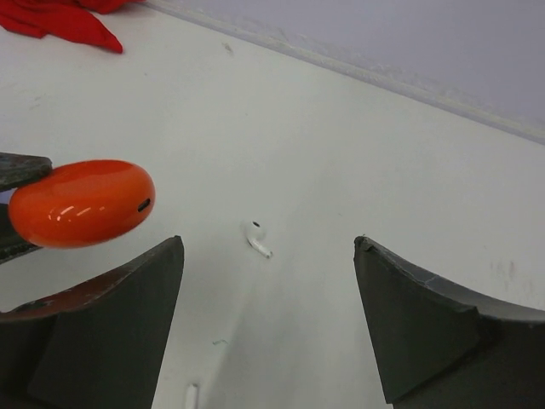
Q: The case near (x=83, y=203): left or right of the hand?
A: Going by the photo, left.
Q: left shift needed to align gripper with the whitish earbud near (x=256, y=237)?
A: Yes
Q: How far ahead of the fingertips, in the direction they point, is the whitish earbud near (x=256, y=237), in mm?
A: Estimated 74 mm.
